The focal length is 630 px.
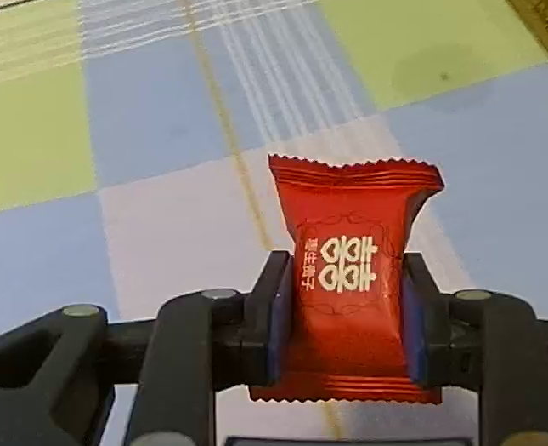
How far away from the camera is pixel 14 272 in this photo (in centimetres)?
26.6

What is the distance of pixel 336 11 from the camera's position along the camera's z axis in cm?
34.2

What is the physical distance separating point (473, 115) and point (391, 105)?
1.61 inches

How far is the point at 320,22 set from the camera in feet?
1.11

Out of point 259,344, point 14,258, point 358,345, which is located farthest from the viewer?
point 14,258

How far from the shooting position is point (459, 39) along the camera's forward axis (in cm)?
32.3

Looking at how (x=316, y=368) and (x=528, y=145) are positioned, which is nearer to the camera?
(x=316, y=368)

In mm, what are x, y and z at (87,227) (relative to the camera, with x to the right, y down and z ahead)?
(-83, 4, 276)

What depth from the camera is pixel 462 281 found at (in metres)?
0.25

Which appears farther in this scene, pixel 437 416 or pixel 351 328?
pixel 437 416

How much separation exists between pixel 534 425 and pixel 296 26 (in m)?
0.30

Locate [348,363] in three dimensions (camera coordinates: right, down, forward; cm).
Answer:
(1.5, 2.9, 12.8)

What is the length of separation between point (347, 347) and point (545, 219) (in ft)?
0.56

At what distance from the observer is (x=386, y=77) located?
12.28 inches

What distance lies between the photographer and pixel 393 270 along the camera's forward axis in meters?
0.13

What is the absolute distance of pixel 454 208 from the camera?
10.57 inches

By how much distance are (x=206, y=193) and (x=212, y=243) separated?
2.6 cm

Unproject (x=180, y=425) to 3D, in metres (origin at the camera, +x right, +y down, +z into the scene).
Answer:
(-0.011, 0.024, 0.072)

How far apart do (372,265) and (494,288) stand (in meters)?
0.14

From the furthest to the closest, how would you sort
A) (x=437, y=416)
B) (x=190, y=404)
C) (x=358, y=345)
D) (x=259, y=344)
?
(x=437, y=416) > (x=358, y=345) > (x=259, y=344) > (x=190, y=404)

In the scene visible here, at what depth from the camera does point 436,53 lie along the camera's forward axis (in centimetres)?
31.9

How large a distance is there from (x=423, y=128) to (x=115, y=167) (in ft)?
0.48

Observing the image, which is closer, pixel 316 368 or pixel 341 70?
pixel 316 368
